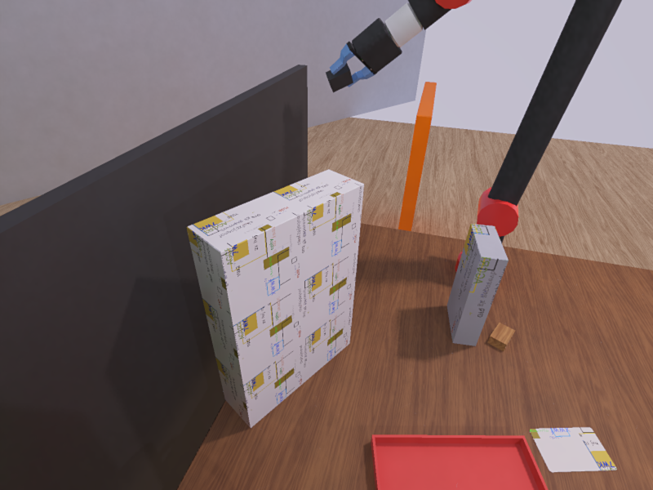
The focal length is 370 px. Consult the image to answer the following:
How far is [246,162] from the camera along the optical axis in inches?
22.39

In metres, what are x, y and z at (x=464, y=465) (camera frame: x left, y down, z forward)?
(-0.169, 0.270, 0.456)

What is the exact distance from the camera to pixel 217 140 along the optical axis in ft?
1.564

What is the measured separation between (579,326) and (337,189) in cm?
53.0

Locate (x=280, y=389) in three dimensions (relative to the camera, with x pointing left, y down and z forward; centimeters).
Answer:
(6.3, 19.7, 50.6)

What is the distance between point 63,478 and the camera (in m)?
0.326

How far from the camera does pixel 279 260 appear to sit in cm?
39.0

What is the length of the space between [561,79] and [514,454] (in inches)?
20.02

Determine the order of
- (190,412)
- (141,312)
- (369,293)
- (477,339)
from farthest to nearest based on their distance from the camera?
(369,293) > (477,339) > (190,412) > (141,312)

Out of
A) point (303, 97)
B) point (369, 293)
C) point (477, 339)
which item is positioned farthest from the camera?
point (303, 97)

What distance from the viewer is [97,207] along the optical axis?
1.024ft

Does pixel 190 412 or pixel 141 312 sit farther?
pixel 190 412

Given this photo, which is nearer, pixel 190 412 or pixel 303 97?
pixel 190 412

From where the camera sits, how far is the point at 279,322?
437 millimetres

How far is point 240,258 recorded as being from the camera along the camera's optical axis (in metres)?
0.347

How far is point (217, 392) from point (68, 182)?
423 mm

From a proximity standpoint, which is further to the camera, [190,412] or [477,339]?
[477,339]

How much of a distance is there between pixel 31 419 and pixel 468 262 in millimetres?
542

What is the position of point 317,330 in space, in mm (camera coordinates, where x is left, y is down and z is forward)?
(12, 117, 514)

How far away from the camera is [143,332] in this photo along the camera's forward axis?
39.8 cm

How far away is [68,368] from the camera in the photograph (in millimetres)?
312

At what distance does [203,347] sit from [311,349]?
0.511 ft

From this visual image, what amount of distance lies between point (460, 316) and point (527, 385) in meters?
0.135
